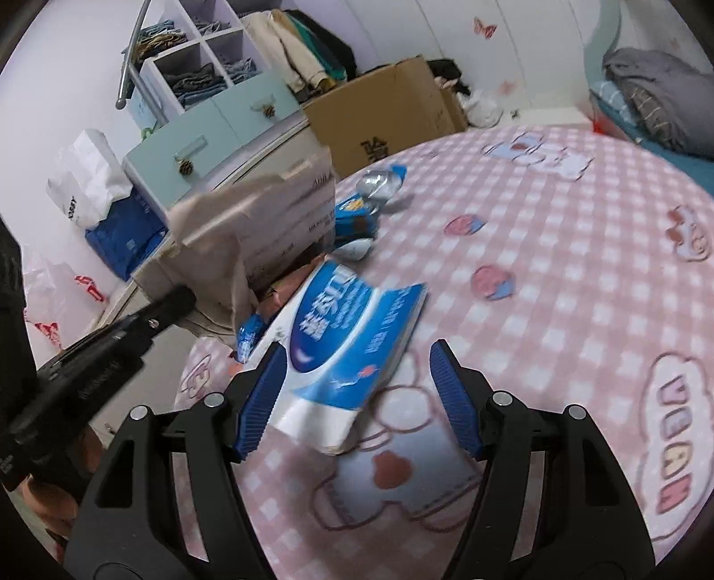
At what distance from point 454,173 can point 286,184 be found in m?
0.20

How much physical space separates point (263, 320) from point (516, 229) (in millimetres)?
188

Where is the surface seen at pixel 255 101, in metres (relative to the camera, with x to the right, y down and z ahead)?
(-0.402, -0.681, 0.868)

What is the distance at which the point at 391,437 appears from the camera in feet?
0.40

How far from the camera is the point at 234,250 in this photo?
5.89 inches

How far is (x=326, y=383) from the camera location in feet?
0.46

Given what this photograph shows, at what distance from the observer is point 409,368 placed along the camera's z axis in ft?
0.48

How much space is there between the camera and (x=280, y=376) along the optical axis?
10.4cm

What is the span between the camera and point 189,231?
0.417 ft

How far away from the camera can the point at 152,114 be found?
676mm

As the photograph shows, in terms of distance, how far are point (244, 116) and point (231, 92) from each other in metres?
0.12

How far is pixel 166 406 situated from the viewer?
56.1cm

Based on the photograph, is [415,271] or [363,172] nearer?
[415,271]

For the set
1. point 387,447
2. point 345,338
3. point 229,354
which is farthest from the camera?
point 229,354

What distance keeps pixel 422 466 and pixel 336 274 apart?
0.13 m

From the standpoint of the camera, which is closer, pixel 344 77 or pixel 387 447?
pixel 387 447

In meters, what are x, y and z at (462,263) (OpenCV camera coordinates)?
(0.072, -0.008, 0.181)
